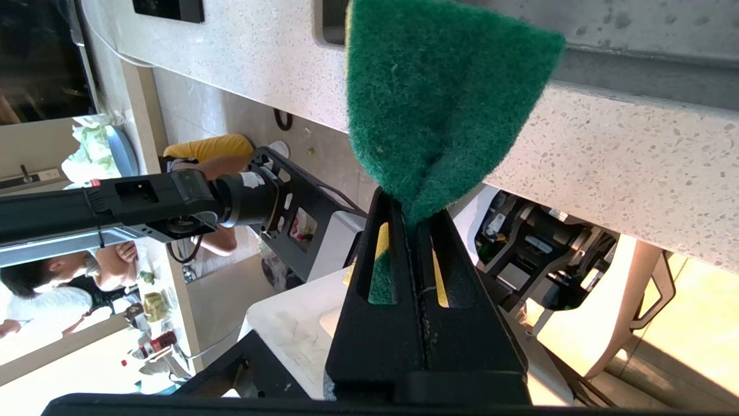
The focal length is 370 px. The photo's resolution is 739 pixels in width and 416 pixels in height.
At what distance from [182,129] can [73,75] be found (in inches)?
81.58

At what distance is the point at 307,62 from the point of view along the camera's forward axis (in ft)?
1.609

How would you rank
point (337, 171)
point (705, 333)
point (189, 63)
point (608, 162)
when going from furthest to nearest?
point (337, 171), point (705, 333), point (189, 63), point (608, 162)

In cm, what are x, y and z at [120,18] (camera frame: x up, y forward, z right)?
(46.4, 89.4, -60.4)

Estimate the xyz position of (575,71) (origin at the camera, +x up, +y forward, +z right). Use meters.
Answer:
(0.127, 0.339, 0.189)

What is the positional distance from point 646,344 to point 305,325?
1.230 metres

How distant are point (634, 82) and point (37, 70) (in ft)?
4.846

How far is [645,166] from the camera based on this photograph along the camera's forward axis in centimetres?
27.4

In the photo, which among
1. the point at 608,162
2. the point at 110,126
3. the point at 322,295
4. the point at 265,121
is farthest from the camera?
the point at 265,121

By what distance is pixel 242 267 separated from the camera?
2.291 meters

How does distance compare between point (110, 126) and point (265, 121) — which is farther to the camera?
point (265, 121)

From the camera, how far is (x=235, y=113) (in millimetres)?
2402

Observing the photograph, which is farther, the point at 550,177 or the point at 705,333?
the point at 705,333

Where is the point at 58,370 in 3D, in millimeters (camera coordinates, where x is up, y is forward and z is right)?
(-1345, 3097, -2603)

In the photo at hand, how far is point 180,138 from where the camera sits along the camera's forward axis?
318.0 cm

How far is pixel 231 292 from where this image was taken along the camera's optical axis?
84.56 inches

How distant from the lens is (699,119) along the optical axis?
246 mm

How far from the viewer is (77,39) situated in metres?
1.053

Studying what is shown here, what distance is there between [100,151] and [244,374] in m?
1.292

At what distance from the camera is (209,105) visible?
103.80 inches

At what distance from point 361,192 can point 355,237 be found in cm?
123.7

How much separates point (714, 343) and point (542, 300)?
44.7 cm

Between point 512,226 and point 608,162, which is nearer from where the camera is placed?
point 608,162
